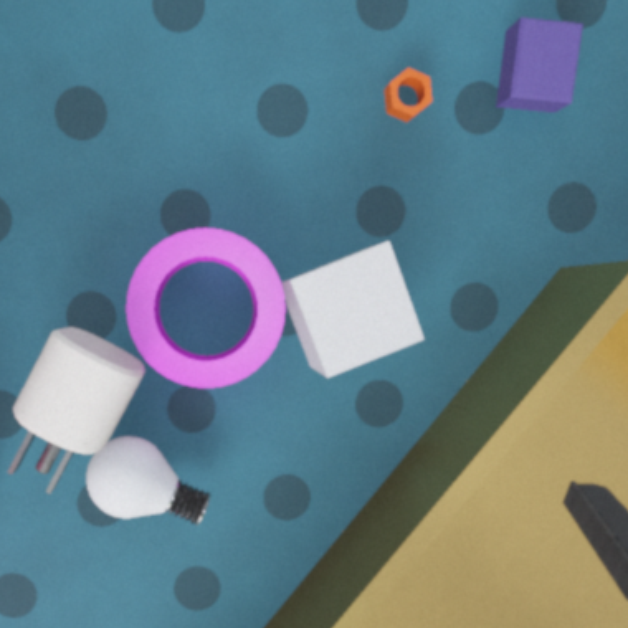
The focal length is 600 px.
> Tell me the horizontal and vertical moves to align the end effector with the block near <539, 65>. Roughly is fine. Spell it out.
right eighty-four millimetres / up fifty-nine millimetres
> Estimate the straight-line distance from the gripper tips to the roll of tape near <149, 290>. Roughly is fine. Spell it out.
ninety-six millimetres
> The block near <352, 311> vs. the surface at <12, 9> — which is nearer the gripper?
the block near <352, 311>
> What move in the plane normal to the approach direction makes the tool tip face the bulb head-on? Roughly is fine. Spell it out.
left thirty-seven millimetres / down fifty-three millimetres
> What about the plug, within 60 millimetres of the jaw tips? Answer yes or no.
no
